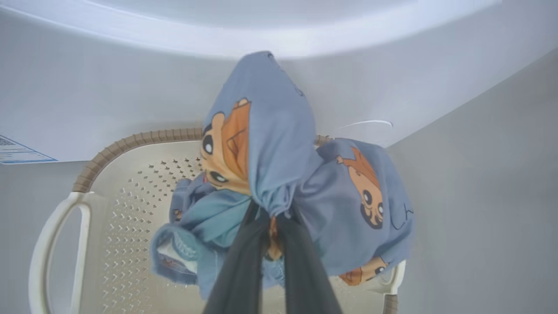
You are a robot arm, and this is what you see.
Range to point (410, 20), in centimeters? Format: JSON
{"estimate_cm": 16.0}
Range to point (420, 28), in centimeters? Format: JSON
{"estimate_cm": 17.0}
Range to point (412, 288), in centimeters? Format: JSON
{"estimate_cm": 34.3}
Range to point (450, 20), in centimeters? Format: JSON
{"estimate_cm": 16.5}
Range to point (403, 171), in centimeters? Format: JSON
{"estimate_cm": 41.4}
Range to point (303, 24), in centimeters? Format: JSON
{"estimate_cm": 16.2}
